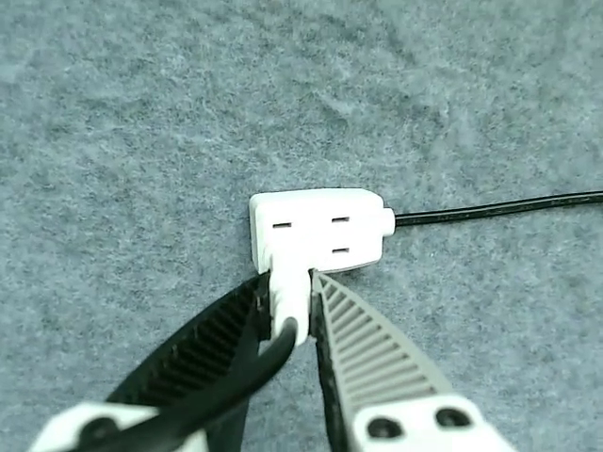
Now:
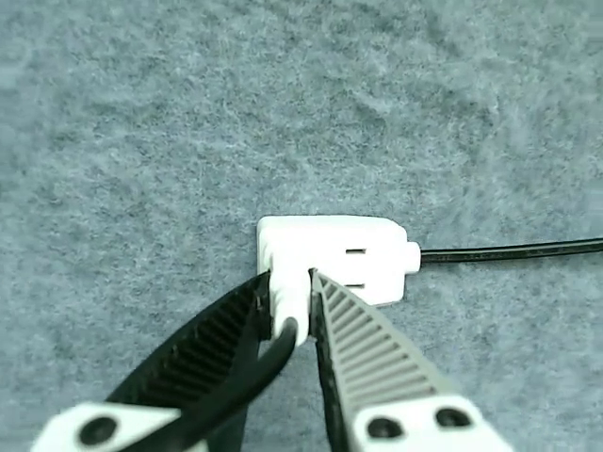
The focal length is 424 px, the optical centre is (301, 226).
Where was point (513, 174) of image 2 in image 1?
[460, 171]
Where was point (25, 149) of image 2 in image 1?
[25, 138]
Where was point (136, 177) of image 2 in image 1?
[122, 166]
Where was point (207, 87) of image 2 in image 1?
[189, 86]
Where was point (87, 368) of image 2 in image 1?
[71, 339]
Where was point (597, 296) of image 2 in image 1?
[537, 282]
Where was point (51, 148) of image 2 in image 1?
[47, 138]
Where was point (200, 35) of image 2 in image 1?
[184, 40]
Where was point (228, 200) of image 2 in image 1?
[204, 188]
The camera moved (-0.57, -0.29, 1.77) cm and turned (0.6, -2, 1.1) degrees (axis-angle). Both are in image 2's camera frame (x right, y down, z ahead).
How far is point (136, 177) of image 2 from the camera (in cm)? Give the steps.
Match in image 1: (122, 166)
Lens distortion: small
With the camera's turn undone = (122, 166) rotated by (-0.6, 2, -1.1) degrees = (138, 175)
Disparity in x = 138 − 136 = 2 px, too small to triangulate
Estimated depth ≈ 13.9 cm
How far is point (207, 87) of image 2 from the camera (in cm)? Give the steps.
Match in image 1: (189, 86)
Lens distortion: small
With the camera's turn undone = (189, 86) rotated by (-0.6, 2, -1.1) degrees = (202, 94)
Disparity in y = 94 − 87 = 7 px, too small to triangulate
Estimated depth ≈ 13.6 cm
